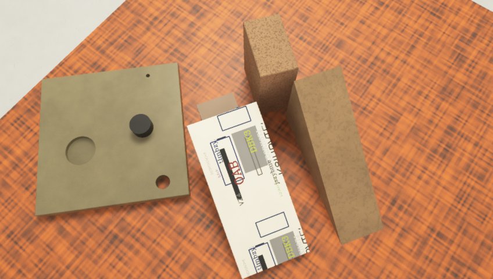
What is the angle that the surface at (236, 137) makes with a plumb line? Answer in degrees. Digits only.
71
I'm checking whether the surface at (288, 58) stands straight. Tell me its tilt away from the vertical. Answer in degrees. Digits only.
90
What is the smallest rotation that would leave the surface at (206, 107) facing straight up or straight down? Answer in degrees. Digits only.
0
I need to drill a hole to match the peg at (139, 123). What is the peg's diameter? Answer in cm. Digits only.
2.6
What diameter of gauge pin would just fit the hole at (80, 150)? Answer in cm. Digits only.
3.7
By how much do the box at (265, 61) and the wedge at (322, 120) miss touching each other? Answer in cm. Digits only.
0.8
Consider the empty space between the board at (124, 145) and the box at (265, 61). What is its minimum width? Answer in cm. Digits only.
8.7
